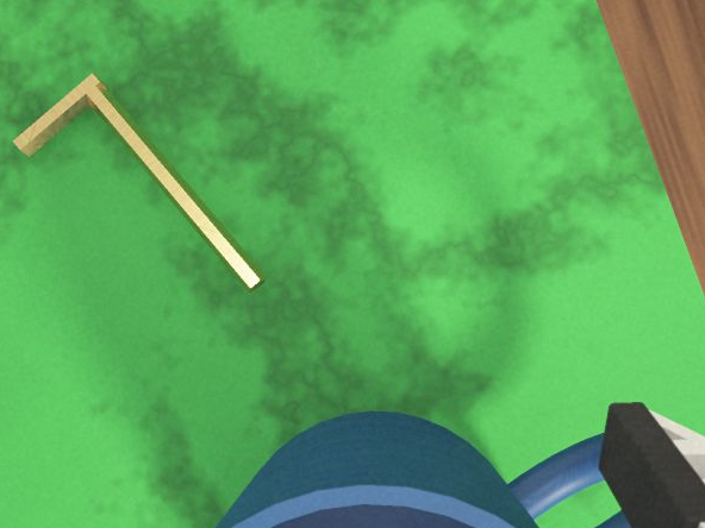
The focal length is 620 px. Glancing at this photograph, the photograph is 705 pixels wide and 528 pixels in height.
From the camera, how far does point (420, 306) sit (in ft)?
0.576

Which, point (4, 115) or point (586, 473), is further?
point (4, 115)

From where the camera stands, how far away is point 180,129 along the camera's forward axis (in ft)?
0.600

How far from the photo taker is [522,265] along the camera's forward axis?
175 millimetres

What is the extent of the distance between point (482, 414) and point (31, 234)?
14.0 centimetres

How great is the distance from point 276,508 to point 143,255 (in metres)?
0.103

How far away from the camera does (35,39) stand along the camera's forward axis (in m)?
0.187

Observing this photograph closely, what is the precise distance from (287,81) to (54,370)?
0.353ft

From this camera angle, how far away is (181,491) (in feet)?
0.573

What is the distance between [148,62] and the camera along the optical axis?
185mm

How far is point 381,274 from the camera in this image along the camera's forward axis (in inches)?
6.96

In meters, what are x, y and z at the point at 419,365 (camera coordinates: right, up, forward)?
(0.019, -0.028, 0.174)

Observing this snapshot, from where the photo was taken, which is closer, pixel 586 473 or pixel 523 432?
pixel 586 473

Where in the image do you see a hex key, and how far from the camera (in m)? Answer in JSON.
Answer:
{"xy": [150, 163], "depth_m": 0.176}

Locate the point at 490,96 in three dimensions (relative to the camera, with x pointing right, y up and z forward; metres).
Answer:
(0.039, 0.048, 0.180)

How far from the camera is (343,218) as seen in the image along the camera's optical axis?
17.9 centimetres

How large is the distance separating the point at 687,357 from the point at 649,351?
0.034ft
